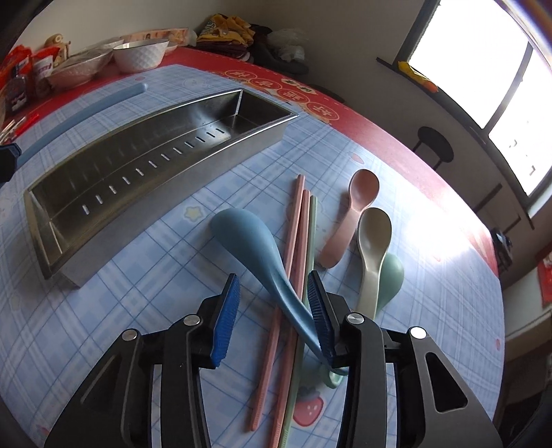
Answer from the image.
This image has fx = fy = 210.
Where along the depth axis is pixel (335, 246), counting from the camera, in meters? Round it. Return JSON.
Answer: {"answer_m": 0.17}
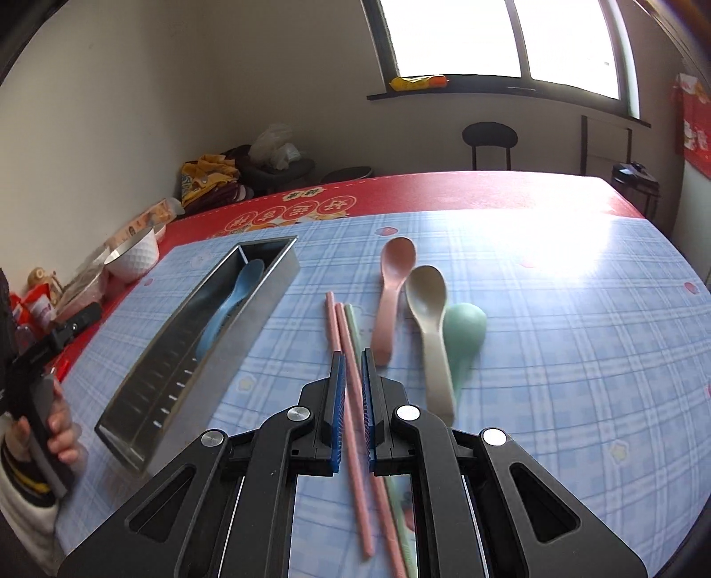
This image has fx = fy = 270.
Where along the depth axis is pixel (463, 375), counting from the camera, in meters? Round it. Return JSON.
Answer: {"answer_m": 0.17}
